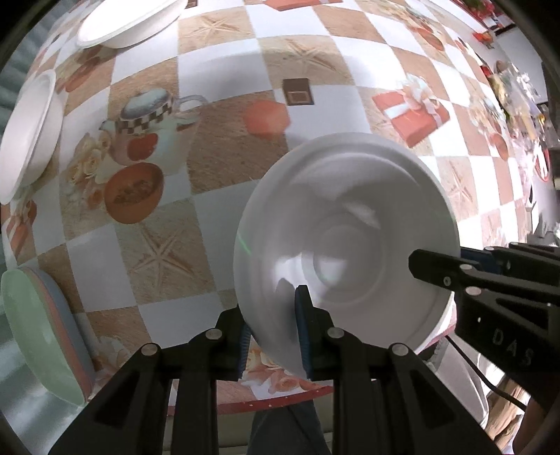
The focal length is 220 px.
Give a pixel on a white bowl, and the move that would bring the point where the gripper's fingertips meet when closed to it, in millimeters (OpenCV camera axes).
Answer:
(345, 245), offset (44, -29, 5)

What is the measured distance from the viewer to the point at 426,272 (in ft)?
0.355

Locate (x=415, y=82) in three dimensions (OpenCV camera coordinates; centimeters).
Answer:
(14.6, -16.4, 14.8)

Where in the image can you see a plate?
(27,129)

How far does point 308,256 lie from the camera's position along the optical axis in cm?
13.3

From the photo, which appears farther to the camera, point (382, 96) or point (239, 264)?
point (382, 96)

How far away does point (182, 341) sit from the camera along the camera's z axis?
5.90 inches

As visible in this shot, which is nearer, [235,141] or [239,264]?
[239,264]

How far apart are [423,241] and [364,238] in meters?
0.041

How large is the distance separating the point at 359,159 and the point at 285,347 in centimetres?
10.0

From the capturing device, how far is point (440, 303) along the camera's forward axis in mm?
102

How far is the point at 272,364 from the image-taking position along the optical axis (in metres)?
0.157

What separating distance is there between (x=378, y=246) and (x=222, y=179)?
0.117m

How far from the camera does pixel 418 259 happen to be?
0.114 metres

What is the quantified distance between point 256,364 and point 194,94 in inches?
8.87

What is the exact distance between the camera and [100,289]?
0.140 metres

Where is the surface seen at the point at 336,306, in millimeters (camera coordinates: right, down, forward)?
(39, 46, 135)

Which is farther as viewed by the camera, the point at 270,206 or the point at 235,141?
the point at 235,141

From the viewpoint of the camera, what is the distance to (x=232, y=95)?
13.8 cm
